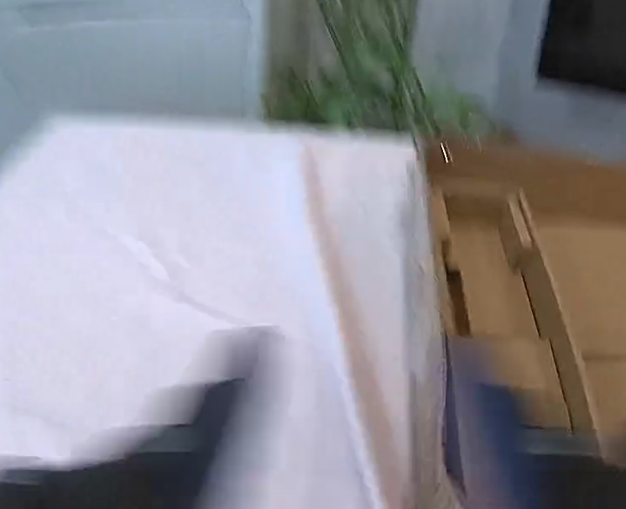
Operator: Where in the image do you see a pale pink cloth, and how far from the camera (in mm)?
Robot: (118, 295), 415 millimetres
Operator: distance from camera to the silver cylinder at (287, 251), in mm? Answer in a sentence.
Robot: I'd need a view that shows the silver cylinder, and this one doesn't.
Operator: If I'm looking through this camera, how far away is the point at (102, 344), in mm? Answer in a sentence.
Robot: Along the camera's viewing axis, the point at (102, 344) is 376 millimetres out.
